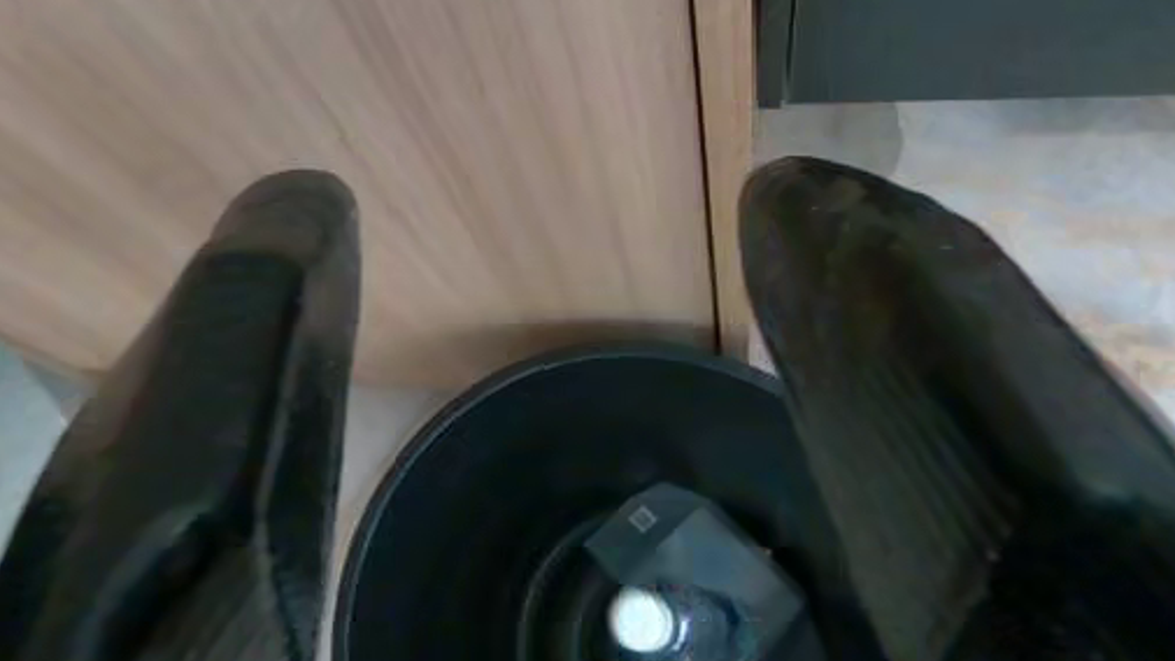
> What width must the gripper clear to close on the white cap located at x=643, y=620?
4.6 cm
